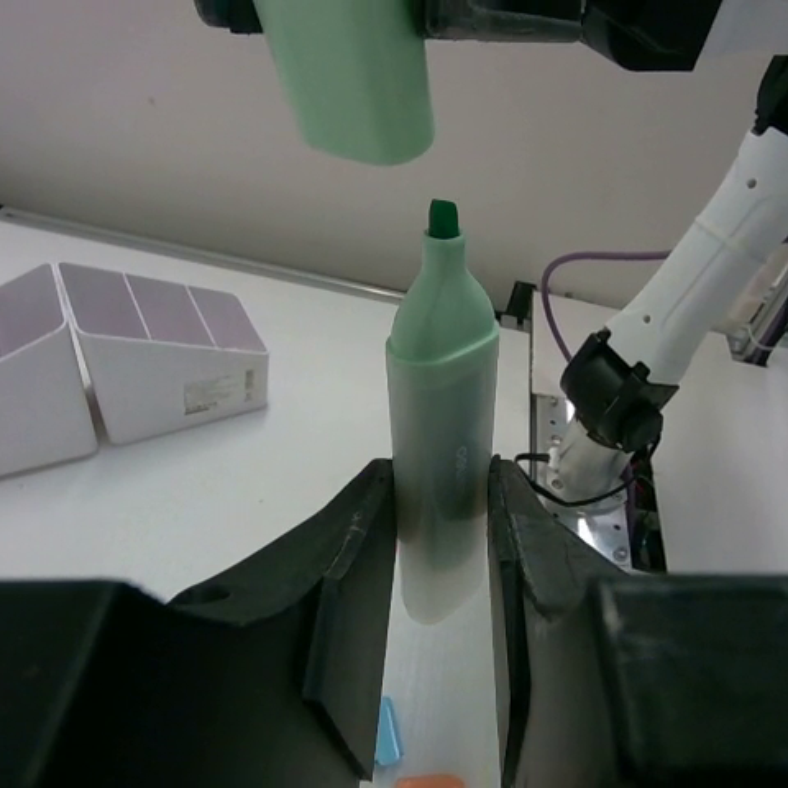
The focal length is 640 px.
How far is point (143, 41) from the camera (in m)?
0.672
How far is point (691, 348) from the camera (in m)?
0.498
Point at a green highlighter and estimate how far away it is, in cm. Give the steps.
Position in the image: (348, 56)
Endpoints: (284, 86), (426, 70)
Apparent size = √((426 - 284)² + (86 - 70)²) = 143 px
Physical size ≈ 2.0 cm
Depth = focal length · physical size / apparent size = 640 · 2.0 / 143 = 9.0 cm
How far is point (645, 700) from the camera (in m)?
0.032
